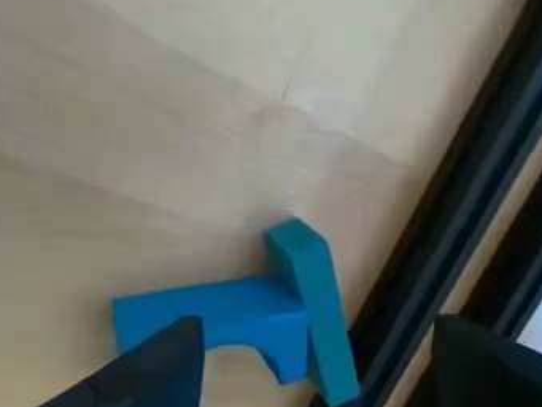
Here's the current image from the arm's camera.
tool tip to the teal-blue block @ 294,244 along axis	7.3 centimeters
